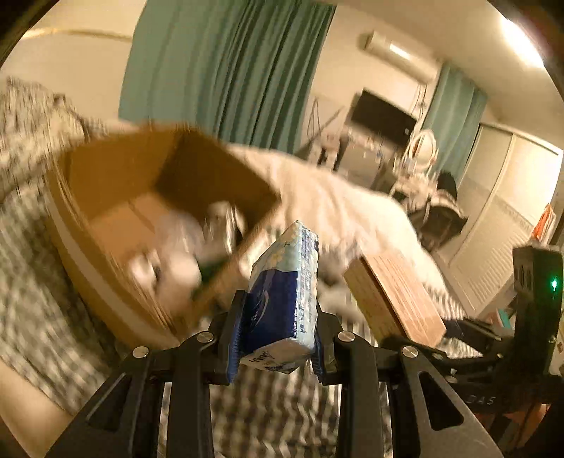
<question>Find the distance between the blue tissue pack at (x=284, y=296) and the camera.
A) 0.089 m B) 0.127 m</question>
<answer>A) 0.089 m</answer>
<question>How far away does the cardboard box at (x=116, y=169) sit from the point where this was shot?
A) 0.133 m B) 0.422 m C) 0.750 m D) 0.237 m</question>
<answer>D) 0.237 m</answer>
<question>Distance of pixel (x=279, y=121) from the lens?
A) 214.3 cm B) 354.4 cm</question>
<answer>A) 214.3 cm</answer>
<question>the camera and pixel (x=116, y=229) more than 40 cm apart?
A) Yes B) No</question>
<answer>B) No</answer>
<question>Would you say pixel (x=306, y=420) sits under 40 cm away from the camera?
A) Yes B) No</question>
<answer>A) Yes</answer>
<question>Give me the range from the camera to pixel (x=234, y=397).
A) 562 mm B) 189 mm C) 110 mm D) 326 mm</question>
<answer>B) 189 mm</answer>
